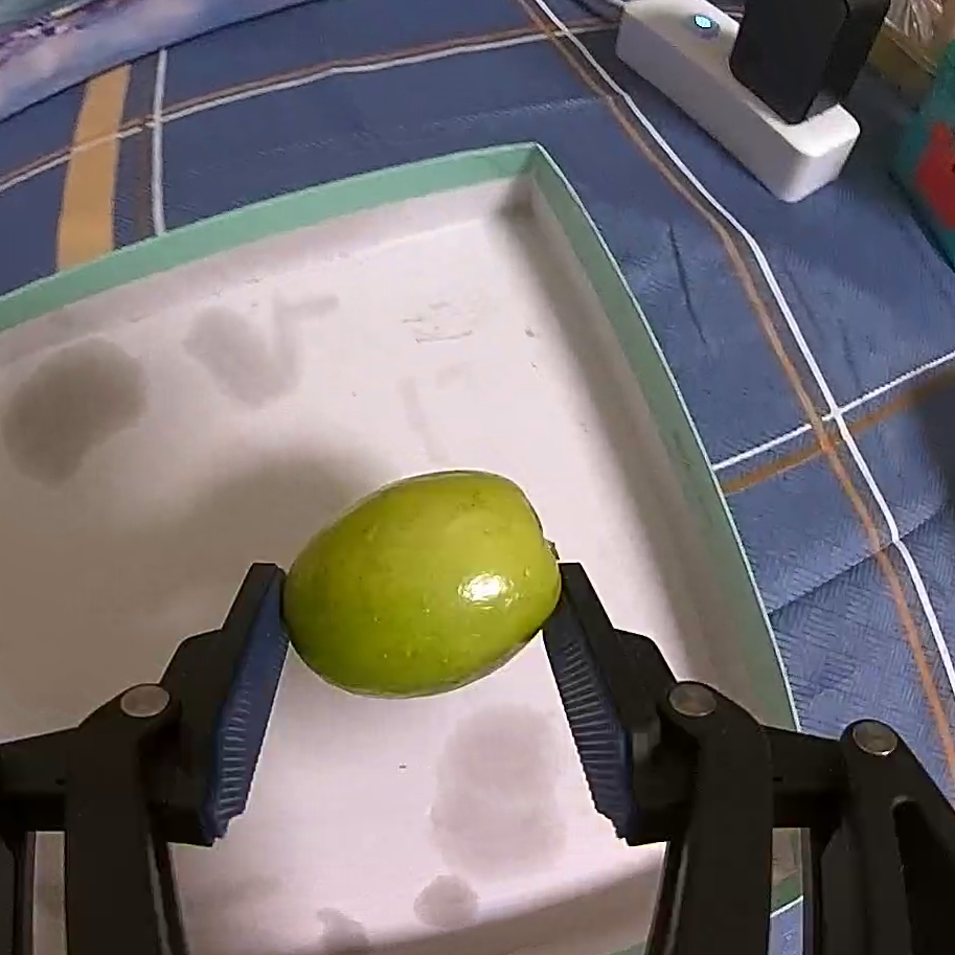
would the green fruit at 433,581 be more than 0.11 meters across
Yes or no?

No.

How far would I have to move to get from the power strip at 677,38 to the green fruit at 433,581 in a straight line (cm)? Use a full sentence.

A string stretched from the power strip at 677,38 to the green fruit at 433,581 would measure 26 centimeters.

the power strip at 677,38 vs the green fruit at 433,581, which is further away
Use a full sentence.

From the camera's viewpoint, the farther of the power strip at 677,38 and the green fruit at 433,581 is the power strip.

